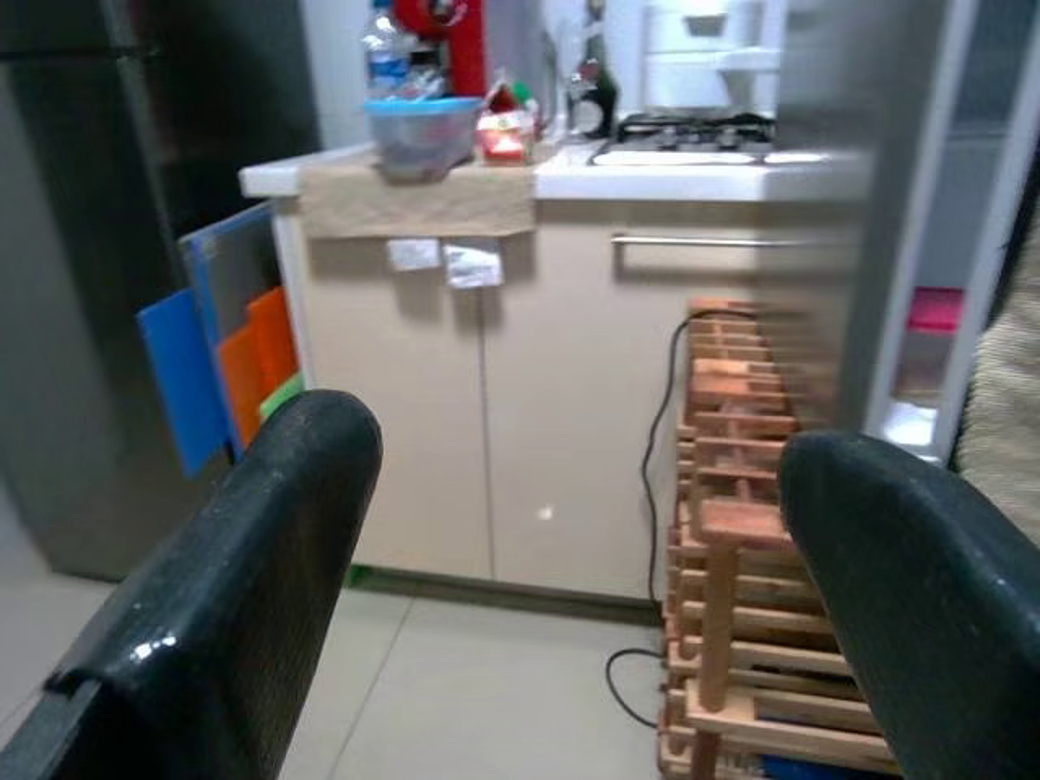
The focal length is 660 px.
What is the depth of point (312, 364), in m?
1.014
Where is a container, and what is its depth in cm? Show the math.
Location: (424, 137)
Edge pixels: (375, 142), (475, 138)
Span in pixels = sqrt((475 - 375)^2 + (142 - 138)^2) = 100 px
Physical span: about 12.5 cm
Distance from the camera = focal length * physical span / span in pixels = 660 * 12.5 / 100 = 82.5 cm
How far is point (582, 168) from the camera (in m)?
0.828
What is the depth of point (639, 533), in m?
1.026
